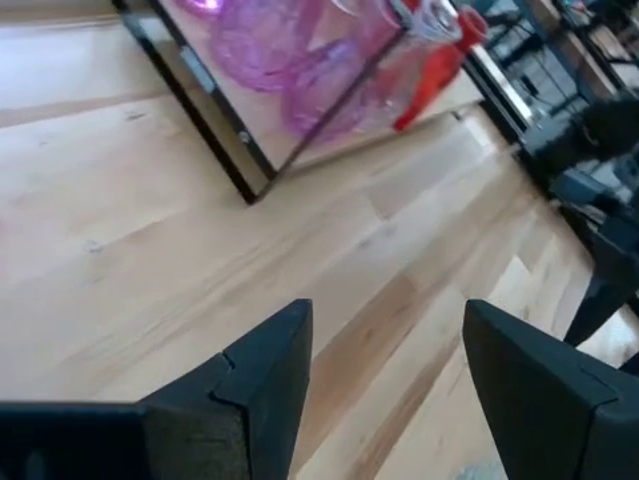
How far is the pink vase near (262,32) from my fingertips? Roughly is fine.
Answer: The Euclidean distance from the gripper fingertips to the pink vase near (262,32) is 10 inches.
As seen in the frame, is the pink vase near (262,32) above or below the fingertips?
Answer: The pink vase near (262,32) appears above the fingertips in the frame.
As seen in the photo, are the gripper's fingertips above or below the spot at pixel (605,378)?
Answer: The gripper's fingertips appear above the spot at pixel (605,378) in the photo.
